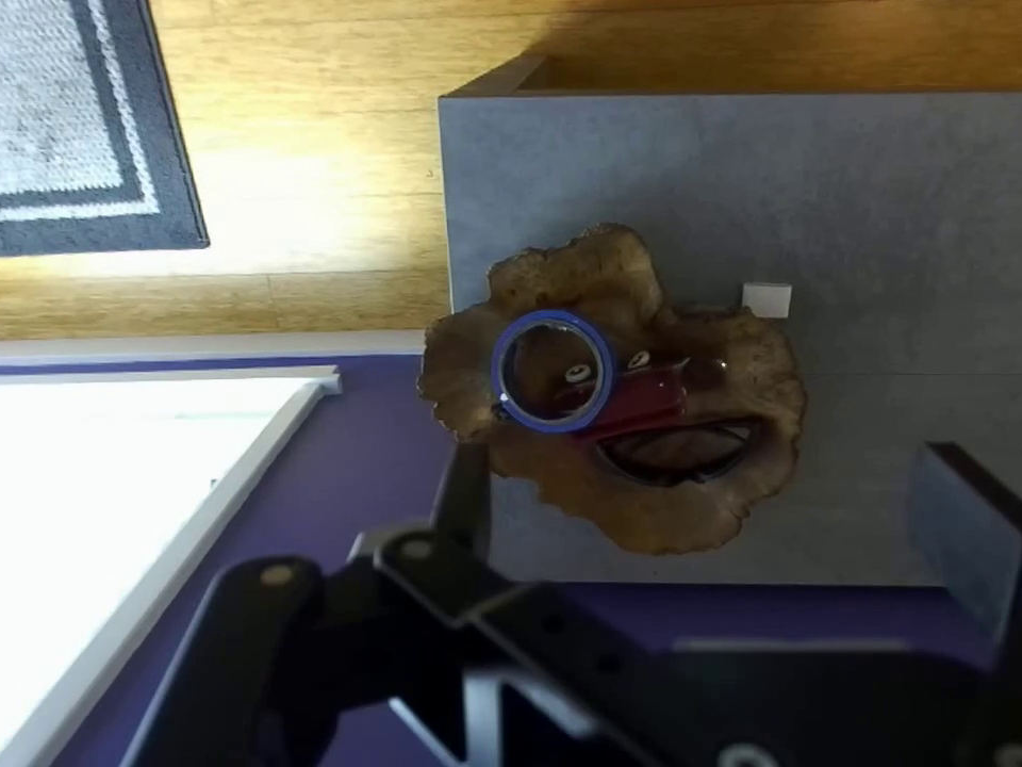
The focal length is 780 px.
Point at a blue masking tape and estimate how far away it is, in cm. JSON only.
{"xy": [551, 317], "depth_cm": 58.9}
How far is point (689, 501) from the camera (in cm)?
66.0
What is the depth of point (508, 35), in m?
1.29
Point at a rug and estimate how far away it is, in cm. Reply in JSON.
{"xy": [26, 152], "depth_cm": 141.7}
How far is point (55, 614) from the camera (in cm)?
92.5
